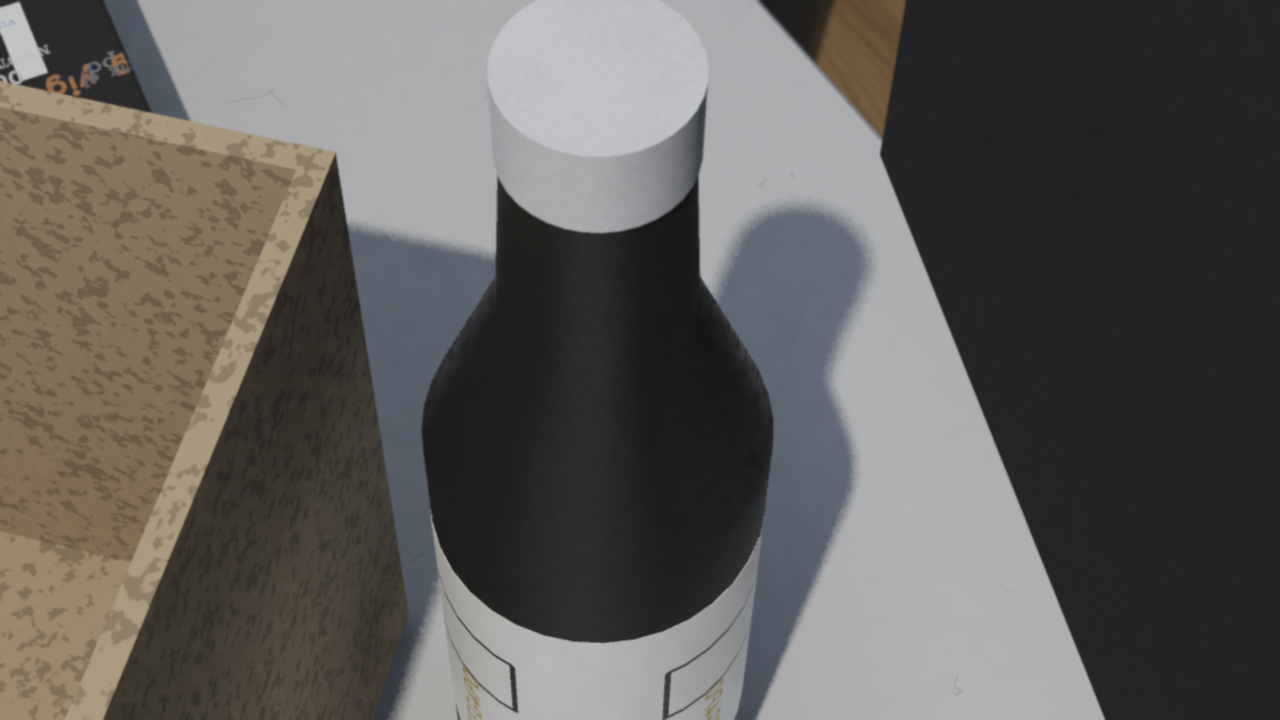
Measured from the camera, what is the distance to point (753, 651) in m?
0.511

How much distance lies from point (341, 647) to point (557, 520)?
111 millimetres

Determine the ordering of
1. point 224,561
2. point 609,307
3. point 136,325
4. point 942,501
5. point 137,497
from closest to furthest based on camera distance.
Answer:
point 609,307 → point 224,561 → point 136,325 → point 137,497 → point 942,501

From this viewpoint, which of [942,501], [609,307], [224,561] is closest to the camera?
[609,307]

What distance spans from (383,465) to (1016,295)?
0.438 feet

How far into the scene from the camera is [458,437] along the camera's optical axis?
1.195ft

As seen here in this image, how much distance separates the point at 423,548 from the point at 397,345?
5.7 cm

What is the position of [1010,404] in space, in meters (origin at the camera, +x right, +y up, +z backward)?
(0.071, -0.008, -0.427)

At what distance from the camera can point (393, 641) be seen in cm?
50.4

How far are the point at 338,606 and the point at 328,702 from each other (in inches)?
0.90

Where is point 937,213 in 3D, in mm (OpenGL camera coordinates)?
(59, 29, -448)

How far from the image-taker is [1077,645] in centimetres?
41.7

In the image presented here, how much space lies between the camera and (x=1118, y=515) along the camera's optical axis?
381 mm

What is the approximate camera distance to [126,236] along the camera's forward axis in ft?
1.309

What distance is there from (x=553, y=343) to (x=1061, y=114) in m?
0.097

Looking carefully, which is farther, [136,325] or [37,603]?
[37,603]

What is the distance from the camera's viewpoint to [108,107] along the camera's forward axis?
37.5 cm

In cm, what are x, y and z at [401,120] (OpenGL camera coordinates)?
(-6.3, 6.3, -59.3)

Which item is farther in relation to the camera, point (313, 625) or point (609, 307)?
point (313, 625)

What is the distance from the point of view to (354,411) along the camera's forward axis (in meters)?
0.422

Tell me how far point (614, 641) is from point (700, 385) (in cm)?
5.7

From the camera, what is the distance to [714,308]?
35.8 centimetres
